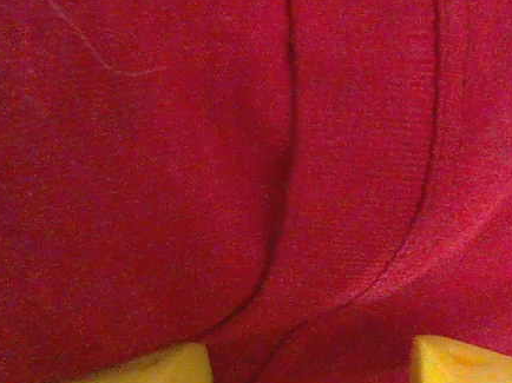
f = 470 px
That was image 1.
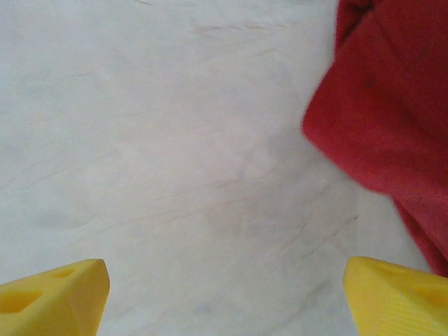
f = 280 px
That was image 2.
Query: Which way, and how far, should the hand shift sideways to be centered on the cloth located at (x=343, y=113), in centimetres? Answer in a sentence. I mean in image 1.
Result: For the fingers to line up with the cloth located at (x=343, y=113), the hand should shift 0.7 centimeters to the right.
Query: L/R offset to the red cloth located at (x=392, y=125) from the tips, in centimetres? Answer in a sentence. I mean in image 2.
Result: Measured left/right from the fingertips, the red cloth located at (x=392, y=125) sits 5.9 centimeters to the right.
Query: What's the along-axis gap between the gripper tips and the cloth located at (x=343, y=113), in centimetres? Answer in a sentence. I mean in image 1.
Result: Depth-wise, along the approach, the cloth located at (x=343, y=113) lies in front of the fingers by 1.7 centimeters.
